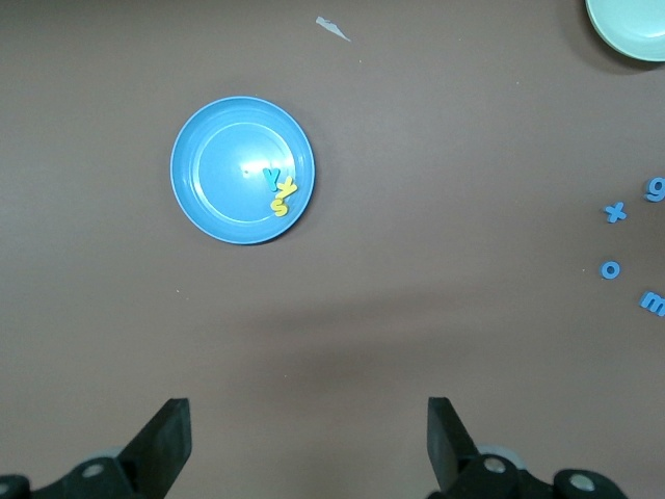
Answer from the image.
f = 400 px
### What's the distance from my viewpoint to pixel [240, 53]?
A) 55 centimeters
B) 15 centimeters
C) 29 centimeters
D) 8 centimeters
A

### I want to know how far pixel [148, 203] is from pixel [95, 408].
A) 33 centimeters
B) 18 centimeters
A

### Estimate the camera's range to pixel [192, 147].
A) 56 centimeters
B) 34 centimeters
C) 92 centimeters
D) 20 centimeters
A

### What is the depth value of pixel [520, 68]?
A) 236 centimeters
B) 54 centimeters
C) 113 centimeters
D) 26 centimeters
B

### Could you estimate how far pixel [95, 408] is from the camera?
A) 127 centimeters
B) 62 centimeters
B

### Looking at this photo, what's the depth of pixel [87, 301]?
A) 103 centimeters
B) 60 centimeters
B

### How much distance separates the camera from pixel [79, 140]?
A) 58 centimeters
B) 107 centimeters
A

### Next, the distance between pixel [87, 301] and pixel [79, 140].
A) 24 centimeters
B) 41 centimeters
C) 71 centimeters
A

